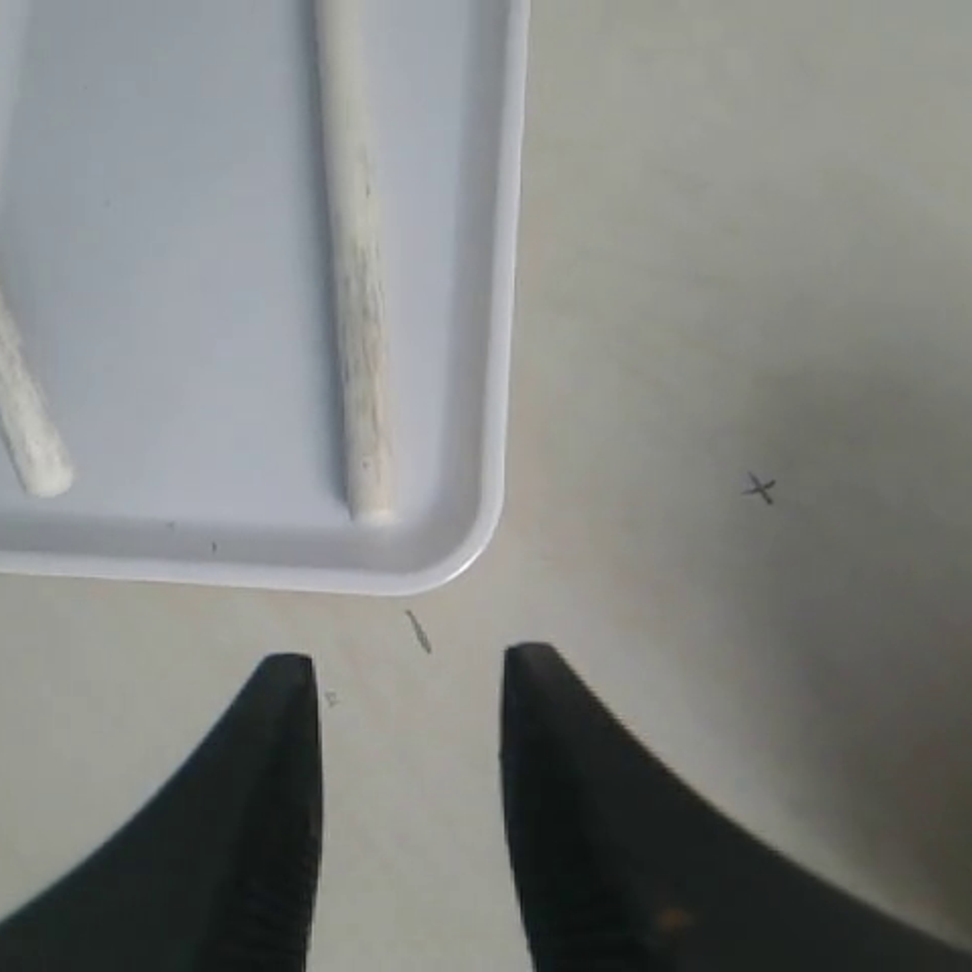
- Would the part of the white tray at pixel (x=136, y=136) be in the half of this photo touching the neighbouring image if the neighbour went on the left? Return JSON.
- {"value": "yes"}
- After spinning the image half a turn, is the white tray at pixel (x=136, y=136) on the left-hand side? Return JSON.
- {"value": "no"}
